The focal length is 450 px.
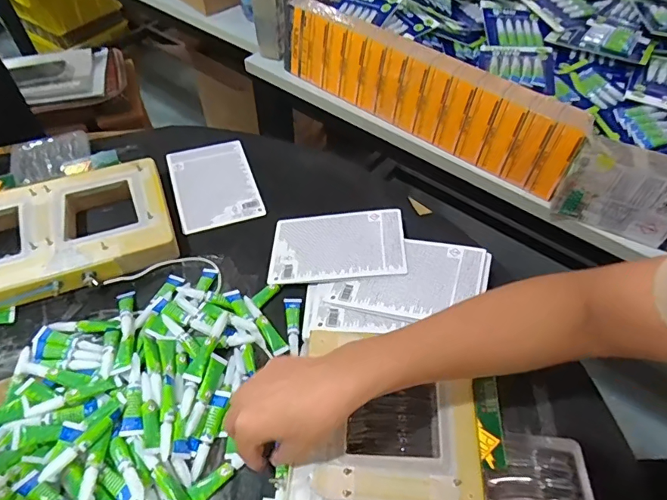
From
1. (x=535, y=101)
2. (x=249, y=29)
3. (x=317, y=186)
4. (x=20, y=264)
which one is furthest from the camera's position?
(x=249, y=29)

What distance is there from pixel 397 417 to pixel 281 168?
401mm

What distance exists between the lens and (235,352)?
19.34 inches

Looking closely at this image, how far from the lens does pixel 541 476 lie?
1.398 feet

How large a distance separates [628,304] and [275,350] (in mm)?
337

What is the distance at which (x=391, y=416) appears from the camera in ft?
1.418

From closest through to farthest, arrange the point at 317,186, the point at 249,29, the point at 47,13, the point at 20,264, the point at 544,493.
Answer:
the point at 544,493 < the point at 20,264 < the point at 317,186 < the point at 249,29 < the point at 47,13

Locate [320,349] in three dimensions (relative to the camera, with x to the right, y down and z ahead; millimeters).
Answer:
(-14, 104, 466)

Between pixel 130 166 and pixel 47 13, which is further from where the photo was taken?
pixel 47 13

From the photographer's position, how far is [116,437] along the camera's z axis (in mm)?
417

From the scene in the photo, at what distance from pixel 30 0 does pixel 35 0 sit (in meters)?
0.019

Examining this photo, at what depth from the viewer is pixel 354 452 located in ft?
1.336

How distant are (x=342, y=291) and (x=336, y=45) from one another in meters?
0.440

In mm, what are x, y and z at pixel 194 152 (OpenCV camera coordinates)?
(-217, -152, 701)

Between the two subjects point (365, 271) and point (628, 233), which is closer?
point (365, 271)

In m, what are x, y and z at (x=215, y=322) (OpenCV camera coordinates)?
(-0.131, 0.081, 0.496)

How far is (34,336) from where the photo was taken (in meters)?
0.501

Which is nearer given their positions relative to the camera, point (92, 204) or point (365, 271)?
point (365, 271)

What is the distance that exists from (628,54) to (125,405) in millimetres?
924

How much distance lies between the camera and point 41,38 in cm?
206.0

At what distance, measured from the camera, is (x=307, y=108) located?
846 mm

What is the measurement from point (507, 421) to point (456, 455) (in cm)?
9.1

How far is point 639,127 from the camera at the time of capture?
67.2 centimetres
